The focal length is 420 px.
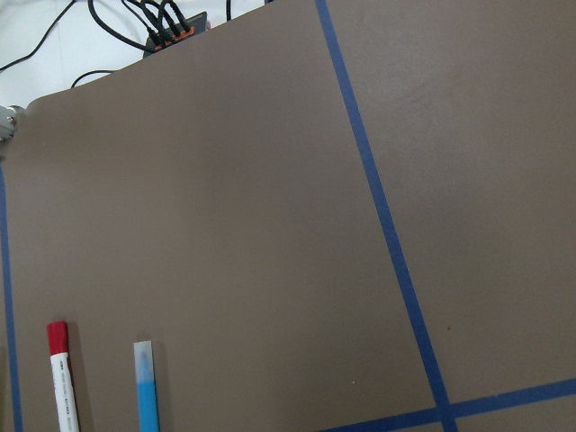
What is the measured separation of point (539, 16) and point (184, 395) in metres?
0.45

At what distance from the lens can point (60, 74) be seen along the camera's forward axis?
2.066 ft

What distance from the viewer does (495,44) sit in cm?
35.2

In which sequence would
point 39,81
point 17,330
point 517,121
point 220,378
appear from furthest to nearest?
point 39,81, point 17,330, point 220,378, point 517,121

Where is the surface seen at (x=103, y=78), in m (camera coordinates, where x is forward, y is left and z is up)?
(0.463, 0.206, 0.152)

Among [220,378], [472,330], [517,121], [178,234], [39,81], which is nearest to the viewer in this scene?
[472,330]

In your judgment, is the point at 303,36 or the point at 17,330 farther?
the point at 17,330

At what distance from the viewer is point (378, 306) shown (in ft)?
1.10

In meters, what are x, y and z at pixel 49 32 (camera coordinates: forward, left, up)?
(0.656, 0.379, 0.288)

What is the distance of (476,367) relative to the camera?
309 mm

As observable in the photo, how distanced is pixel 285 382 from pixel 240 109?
25.5cm

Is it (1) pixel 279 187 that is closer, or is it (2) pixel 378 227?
(2) pixel 378 227

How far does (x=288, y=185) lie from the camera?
0.38 m

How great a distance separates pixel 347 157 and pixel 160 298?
0.716ft

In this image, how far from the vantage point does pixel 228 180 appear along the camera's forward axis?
0.40m

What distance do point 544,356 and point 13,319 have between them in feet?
1.62

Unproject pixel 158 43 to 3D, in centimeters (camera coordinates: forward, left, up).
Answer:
(54.3, 16.9, 22.4)

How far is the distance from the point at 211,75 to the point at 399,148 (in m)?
0.21

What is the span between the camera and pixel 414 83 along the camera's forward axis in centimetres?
36.5

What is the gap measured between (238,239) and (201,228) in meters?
0.04

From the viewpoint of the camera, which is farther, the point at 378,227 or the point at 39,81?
the point at 39,81

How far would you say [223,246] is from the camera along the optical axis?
1.264 feet

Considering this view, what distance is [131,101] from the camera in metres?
0.45
